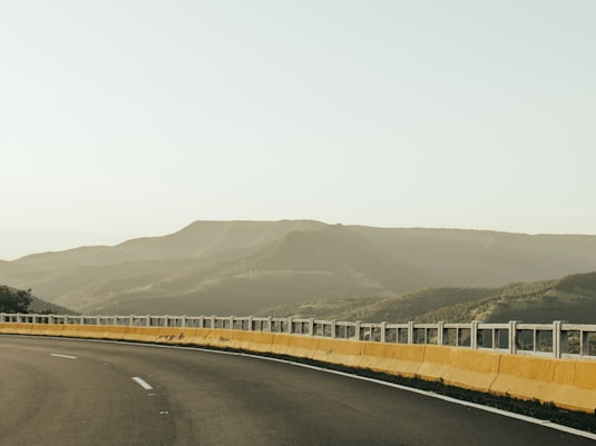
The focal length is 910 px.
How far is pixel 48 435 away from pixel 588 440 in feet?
20.6

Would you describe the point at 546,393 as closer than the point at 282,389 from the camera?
Yes

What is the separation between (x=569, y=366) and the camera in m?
12.0

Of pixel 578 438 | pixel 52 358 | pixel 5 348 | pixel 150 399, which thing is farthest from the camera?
pixel 5 348

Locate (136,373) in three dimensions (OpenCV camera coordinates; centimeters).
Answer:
(-362, 338, 2095)

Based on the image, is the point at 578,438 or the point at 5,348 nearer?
the point at 578,438

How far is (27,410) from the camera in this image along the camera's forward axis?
14.2 m

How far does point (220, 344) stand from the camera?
32.3 meters

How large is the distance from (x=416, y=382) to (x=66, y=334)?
33369 millimetres

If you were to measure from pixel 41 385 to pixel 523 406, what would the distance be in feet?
34.2

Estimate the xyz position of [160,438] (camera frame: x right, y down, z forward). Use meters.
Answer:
(-1.54, 2.43, 10.51)

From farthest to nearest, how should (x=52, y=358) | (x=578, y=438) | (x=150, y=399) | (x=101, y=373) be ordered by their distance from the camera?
(x=52, y=358)
(x=101, y=373)
(x=150, y=399)
(x=578, y=438)

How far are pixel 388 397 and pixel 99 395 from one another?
5.16m

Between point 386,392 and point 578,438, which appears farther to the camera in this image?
point 386,392

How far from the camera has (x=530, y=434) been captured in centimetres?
974

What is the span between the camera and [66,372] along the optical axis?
22.1 metres

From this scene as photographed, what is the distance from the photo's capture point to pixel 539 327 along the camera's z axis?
1332cm

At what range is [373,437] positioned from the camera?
10.0 m

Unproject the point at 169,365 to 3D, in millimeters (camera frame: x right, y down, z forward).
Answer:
(-3197, 3568, 23269)

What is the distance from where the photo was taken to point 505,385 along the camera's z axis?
537 inches

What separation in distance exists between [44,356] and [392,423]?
2027cm

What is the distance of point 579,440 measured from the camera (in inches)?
363

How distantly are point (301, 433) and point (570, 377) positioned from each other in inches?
150
